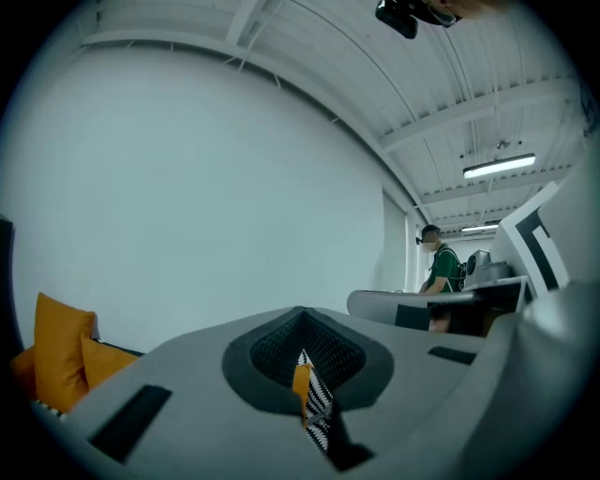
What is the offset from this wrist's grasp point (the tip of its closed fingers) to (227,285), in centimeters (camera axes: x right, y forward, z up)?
(-34.6, 47.5, -16.0)

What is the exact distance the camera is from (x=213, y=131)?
56.2 cm

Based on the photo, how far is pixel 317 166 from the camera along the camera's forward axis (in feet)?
3.131

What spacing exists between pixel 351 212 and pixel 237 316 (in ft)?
3.488

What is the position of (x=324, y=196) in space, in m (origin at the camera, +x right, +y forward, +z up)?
(0.163, 0.972, 0.300)

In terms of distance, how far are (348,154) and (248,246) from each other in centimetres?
121.7

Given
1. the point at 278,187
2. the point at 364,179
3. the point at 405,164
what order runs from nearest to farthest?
the point at 278,187
the point at 364,179
the point at 405,164

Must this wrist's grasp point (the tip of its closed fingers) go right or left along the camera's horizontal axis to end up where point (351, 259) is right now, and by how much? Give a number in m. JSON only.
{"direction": "right", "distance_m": 0.382}

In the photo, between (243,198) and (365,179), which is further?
(365,179)

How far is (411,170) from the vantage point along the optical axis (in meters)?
1.587

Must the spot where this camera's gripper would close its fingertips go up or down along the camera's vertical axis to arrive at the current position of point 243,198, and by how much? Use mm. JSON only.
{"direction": "up", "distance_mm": 253}

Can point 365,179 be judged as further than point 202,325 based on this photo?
Yes

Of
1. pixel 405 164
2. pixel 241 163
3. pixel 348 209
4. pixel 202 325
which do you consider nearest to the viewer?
pixel 202 325

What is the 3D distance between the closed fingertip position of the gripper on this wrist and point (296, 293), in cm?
73.0

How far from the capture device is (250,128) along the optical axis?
2.245ft

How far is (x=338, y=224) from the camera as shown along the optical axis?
1.028 meters

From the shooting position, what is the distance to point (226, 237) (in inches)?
23.62

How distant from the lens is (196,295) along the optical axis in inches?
19.76

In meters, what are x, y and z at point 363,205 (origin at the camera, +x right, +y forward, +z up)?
(0.569, 1.235, 0.306)

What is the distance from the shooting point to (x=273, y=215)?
2.434ft

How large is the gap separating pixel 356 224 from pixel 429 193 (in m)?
2.152

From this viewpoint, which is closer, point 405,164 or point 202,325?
point 202,325

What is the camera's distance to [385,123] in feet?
3.632

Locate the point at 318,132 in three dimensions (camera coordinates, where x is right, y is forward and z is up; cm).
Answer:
(13.4, 99.5, 86.7)

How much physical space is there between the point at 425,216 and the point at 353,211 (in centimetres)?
263.8

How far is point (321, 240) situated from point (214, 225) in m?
0.628

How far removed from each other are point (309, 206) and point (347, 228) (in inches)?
14.97
